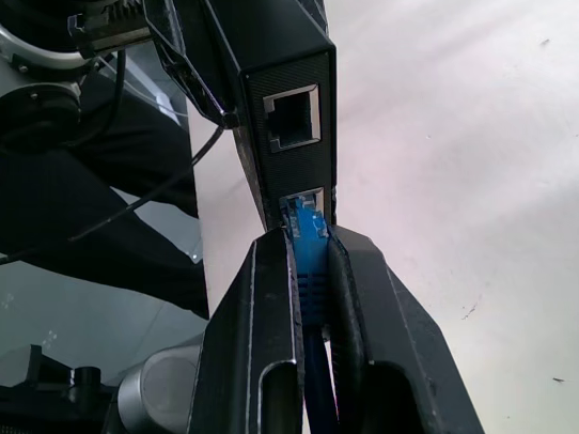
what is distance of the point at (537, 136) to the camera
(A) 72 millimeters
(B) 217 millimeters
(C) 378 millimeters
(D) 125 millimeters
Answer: (B) 217 millimeters
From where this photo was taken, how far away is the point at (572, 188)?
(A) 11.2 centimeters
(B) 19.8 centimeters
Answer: (B) 19.8 centimeters
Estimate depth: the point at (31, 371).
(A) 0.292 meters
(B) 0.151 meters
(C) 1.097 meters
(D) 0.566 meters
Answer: (D) 0.566 meters
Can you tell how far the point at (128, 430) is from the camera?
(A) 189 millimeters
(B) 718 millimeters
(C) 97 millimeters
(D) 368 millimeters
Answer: (D) 368 millimeters
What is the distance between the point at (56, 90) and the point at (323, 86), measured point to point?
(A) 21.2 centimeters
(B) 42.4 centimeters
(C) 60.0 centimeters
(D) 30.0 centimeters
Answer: (A) 21.2 centimeters
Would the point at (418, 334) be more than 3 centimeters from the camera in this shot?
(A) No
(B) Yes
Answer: (B) Yes
